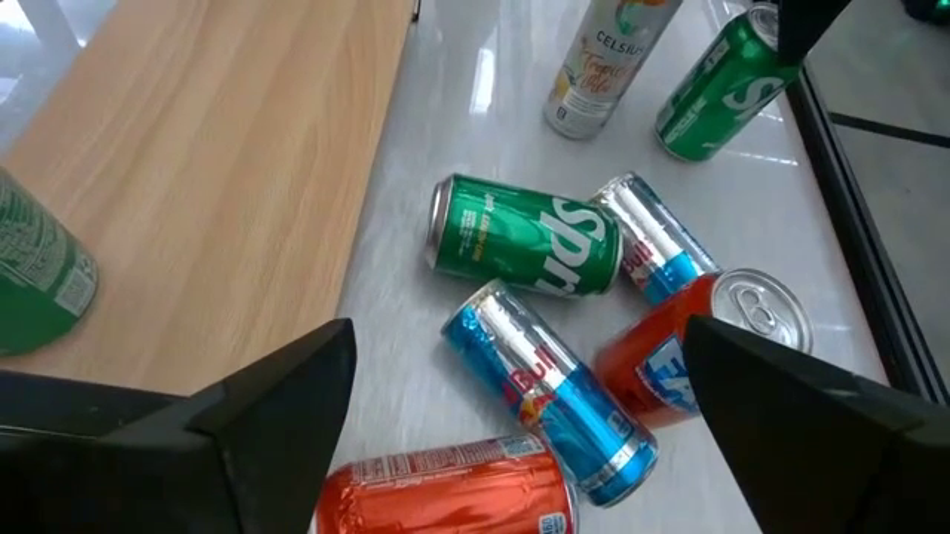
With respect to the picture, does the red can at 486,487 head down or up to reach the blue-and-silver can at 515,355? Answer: up
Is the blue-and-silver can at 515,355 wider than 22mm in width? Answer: yes
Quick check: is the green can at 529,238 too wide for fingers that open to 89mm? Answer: no
